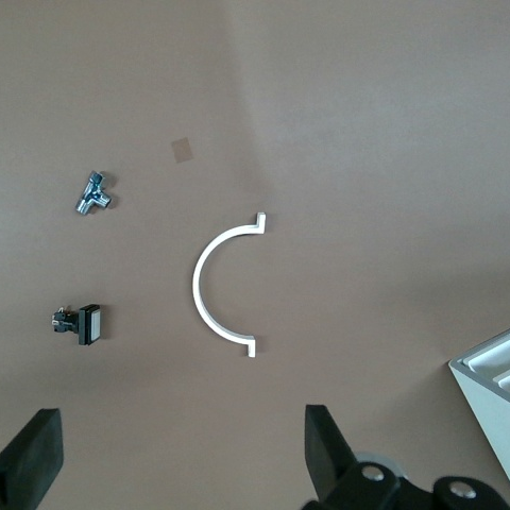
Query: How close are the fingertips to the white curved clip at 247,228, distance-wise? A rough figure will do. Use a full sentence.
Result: From the fingertips, the distance to the white curved clip at 247,228 comes to 405 mm.
